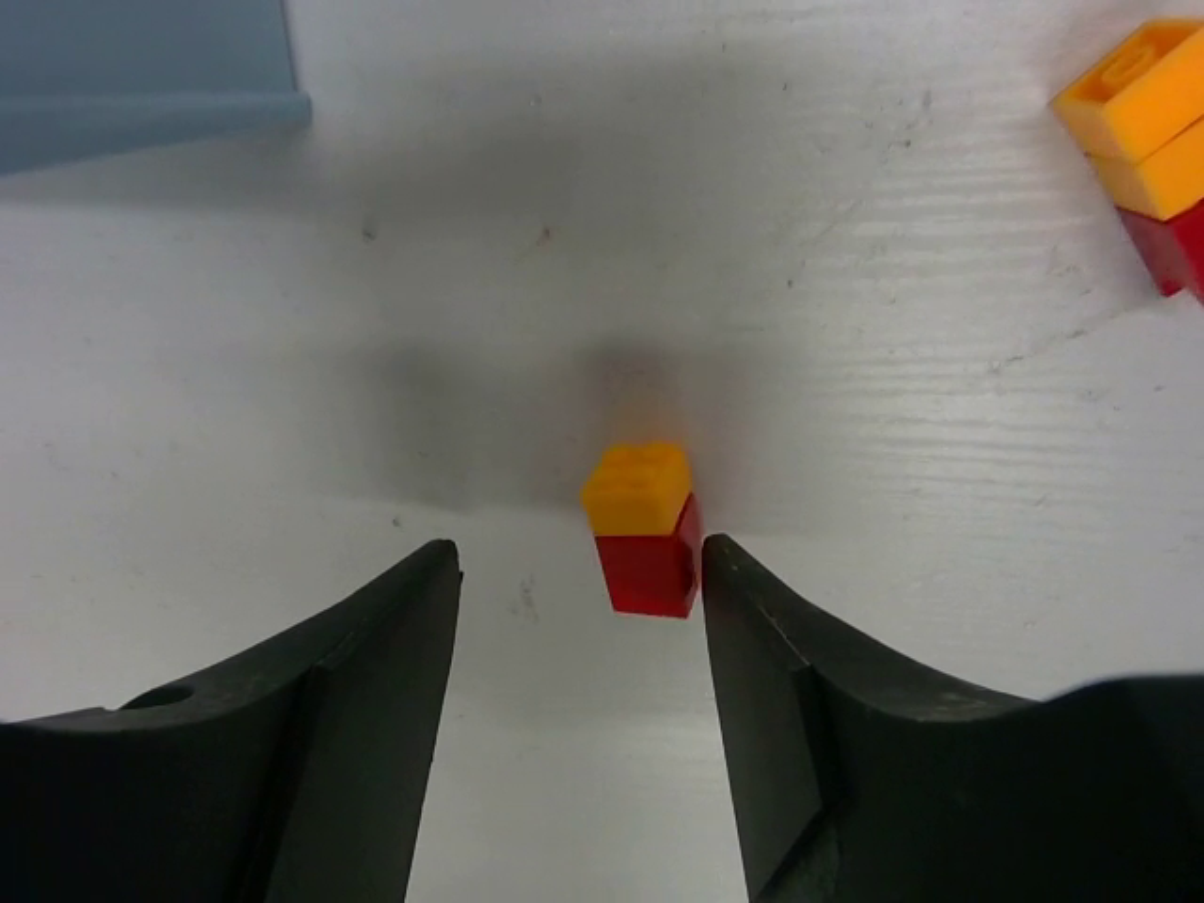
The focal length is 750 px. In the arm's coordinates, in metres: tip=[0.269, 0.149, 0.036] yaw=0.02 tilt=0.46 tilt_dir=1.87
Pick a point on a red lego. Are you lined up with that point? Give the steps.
Red lego: at (649, 572)
Spot straight below the gripper: (588, 524)
Gap right in the picture ≈ 0.015 m
Gap up in the picture ≈ 0.001 m
Picture right, in the arm's axes = (cos(yaw), sin(yaw)) = (cos(0.02), sin(0.02)) = (1.000, 0.020)
Picture up, in the arm's axes = (-sin(yaw), cos(yaw)) = (-0.020, 1.000)
Move = gap right · picture right + gap up · picture up = 0.015 · (1.000, 0.020) + 0.001 · (-0.020, 1.000) = (0.015, 0.001) m
New position = tip + move = (0.269, 0.149) + (0.015, 0.001) = (0.284, 0.150) m
Distance to move = √(0.015² + 0.001²) = 0.015 m
Lined up (within 0.02 m)? 0.015 < 0.02, so yes
